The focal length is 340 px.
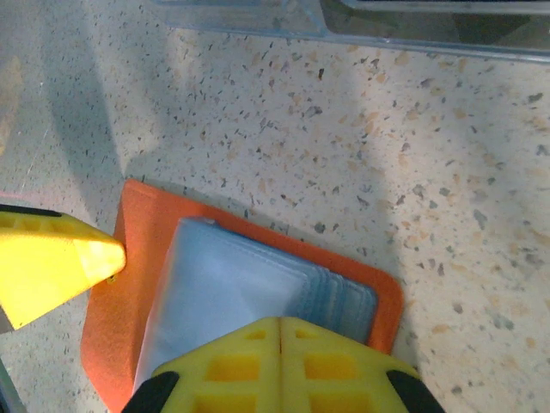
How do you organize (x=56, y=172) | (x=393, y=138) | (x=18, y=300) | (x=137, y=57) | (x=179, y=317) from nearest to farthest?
(x=393, y=138) → (x=179, y=317) → (x=18, y=300) → (x=137, y=57) → (x=56, y=172)

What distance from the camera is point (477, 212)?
0.250ft

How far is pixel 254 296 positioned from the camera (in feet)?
0.33

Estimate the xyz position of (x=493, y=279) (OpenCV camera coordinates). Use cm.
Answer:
(4.8, 1.5, 7.3)

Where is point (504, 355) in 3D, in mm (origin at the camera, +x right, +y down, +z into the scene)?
(49, 31, 71)

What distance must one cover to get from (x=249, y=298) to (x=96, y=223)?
0.14 metres

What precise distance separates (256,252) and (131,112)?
0.12m

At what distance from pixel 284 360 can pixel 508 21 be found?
0.08m

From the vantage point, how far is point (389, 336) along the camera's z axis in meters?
0.09

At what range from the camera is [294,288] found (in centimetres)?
9.3

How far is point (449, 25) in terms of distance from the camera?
7.7cm

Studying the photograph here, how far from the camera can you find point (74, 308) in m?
0.20

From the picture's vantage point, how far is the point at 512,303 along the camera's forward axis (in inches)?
2.79

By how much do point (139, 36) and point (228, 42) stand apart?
76mm

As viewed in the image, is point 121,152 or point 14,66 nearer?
point 121,152

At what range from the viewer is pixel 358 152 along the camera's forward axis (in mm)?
96

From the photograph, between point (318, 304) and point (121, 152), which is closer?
point (318, 304)
